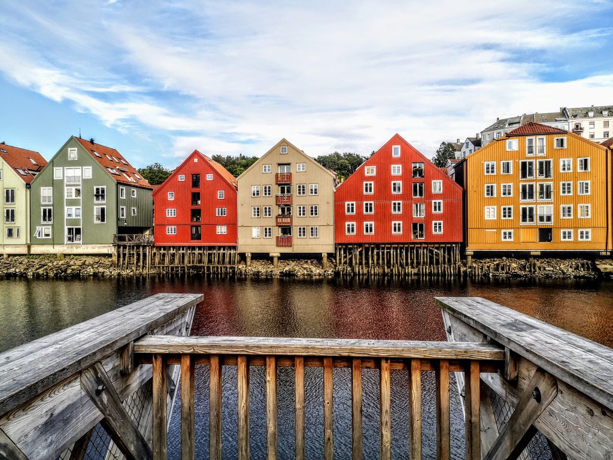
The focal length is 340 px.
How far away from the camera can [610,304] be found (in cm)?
2088

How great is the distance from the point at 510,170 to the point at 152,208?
1763 inches

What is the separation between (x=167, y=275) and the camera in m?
35.0

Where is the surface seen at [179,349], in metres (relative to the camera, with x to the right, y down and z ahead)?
(-1.25, 1.18, 3.36)

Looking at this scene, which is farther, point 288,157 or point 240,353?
point 288,157

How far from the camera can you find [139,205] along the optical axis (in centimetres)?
4538

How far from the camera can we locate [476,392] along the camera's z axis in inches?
126

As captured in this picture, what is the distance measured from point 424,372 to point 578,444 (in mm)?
9966

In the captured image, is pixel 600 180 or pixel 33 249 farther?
pixel 33 249

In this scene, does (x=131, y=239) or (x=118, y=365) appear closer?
(x=118, y=365)

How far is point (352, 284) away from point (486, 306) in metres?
25.1

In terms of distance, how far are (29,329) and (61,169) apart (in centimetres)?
3152

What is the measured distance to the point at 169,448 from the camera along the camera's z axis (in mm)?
7289

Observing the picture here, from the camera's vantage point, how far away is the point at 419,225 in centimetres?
3425

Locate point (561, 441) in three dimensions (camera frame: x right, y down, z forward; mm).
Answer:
(1810, 1503, 2424)

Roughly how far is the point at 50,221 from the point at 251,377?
136 feet

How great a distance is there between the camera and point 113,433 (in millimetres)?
3008

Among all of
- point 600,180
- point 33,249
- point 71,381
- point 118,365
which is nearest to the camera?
point 71,381

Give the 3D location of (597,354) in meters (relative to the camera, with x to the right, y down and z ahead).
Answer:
(2.26, 0.97, 2.66)

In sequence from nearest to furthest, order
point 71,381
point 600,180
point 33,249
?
point 71,381
point 600,180
point 33,249

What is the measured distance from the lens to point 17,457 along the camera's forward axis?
6.84 ft

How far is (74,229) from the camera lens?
40188 millimetres

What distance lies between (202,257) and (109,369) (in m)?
35.4
